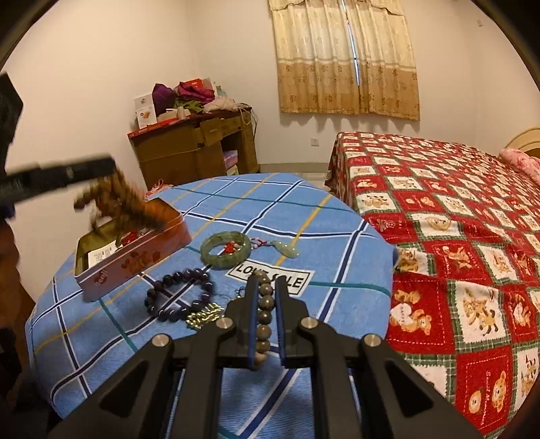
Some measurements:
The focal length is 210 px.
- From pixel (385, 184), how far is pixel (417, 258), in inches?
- 10.4 inches
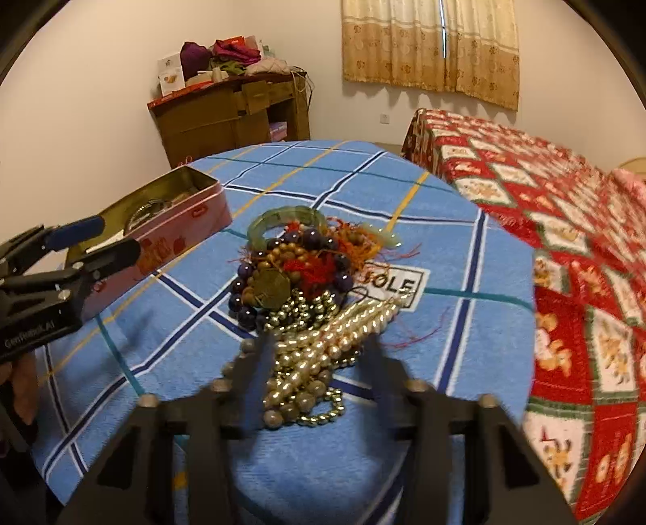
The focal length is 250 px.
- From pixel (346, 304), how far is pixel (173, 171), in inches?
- 12.1 inches
